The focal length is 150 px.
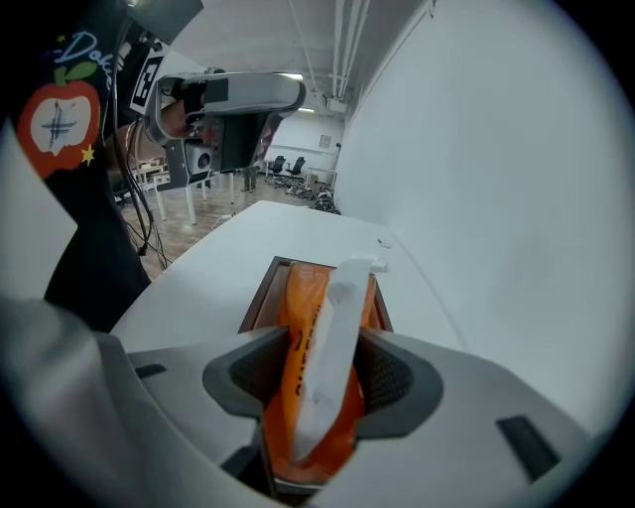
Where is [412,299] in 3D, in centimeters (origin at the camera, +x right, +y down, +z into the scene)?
(21.3, 10.3, 31.3)

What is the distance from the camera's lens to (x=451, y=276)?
0.334 m

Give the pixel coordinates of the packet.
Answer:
(337,308)

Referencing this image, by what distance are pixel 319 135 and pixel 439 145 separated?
7.537 m

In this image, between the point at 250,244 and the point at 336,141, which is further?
the point at 336,141

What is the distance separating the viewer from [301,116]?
17.459ft

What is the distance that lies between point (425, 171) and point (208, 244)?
794mm

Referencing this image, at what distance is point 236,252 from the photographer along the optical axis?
0.323m

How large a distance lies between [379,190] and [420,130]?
1.651ft

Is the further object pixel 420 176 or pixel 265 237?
pixel 420 176

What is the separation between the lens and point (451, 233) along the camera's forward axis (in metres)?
0.356

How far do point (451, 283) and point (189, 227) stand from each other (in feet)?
10.612

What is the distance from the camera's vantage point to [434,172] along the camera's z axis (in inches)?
17.40

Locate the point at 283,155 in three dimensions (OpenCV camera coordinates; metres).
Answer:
(-1.843, -4.847, 6.362)

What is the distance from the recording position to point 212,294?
220 millimetres

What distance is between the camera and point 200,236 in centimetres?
196.6

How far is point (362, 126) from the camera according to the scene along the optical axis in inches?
75.04

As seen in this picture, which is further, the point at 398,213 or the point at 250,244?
the point at 398,213
